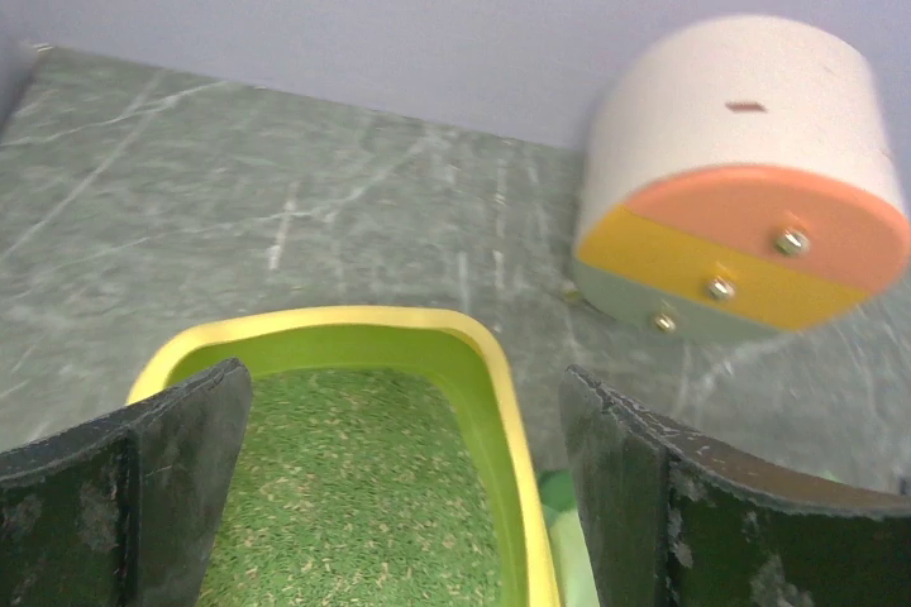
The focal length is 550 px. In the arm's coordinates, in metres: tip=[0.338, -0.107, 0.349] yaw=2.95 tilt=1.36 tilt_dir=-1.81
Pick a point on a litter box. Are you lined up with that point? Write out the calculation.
Litter box: at (435, 344)
Where the gripper would land if lowered vertically: (332, 506)
Error right in the image ≈ 0.064 m
Error up in the image ≈ 0.108 m
Image right, in the arm's axes = (cos(yaw), sin(yaw)) = (cos(2.95), sin(2.95)) = (-0.982, 0.190)
Image up, in the arm's axes = (-sin(yaw), cos(yaw)) = (-0.190, -0.982)
Move = error right · image right + error up · image up = 0.064 · (-0.982, 0.190) + 0.108 · (-0.190, -0.982) = (-0.083, -0.094) m
New position = tip + move = (0.338, -0.107) + (-0.083, -0.094) = (0.255, -0.201) m
Length of the move = √((-0.083)² + (-0.094)²) = 0.125 m
Lined up (within 0.02 m)? 0.125 ≥ 0.02, so no
